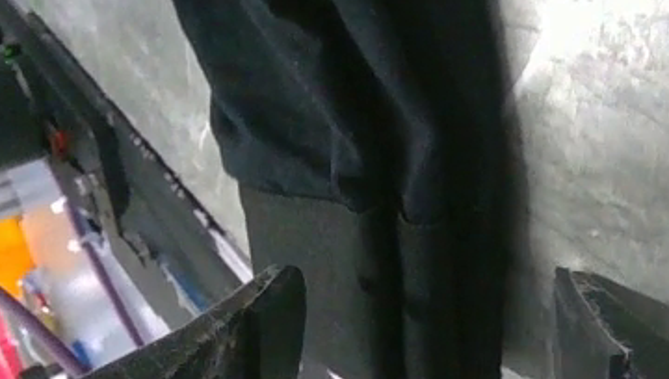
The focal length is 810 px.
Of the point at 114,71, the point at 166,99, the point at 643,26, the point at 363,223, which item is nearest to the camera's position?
the point at 643,26

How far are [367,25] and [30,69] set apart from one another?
358mm

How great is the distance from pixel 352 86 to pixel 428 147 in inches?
0.78

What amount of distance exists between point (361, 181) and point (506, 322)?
47 millimetres

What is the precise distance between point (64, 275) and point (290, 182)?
1.988 ft

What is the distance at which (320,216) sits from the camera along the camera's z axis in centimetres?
17.5

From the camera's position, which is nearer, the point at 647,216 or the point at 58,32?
the point at 647,216

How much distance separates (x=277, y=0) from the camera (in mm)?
150

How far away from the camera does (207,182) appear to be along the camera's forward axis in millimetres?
315

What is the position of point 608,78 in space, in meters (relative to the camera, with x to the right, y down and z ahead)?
(0.043, -0.017, 0.121)

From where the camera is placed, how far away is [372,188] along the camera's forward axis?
0.156m

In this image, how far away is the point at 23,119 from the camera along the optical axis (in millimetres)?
459

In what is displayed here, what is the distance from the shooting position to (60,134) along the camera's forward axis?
1.514ft

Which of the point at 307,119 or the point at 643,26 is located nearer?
the point at 643,26

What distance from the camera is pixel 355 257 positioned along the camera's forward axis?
16.7 cm

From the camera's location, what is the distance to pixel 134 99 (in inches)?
14.08

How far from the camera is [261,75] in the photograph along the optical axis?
0.598 feet

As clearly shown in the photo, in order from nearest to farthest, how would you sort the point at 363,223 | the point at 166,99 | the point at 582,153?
the point at 582,153, the point at 363,223, the point at 166,99

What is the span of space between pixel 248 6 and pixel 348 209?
0.142 ft

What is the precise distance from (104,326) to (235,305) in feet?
1.791

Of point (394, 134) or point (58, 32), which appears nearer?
point (394, 134)

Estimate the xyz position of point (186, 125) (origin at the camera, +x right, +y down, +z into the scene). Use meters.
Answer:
(-0.053, -0.024, 0.310)

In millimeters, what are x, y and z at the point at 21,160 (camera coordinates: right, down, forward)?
(-169, -16, 473)
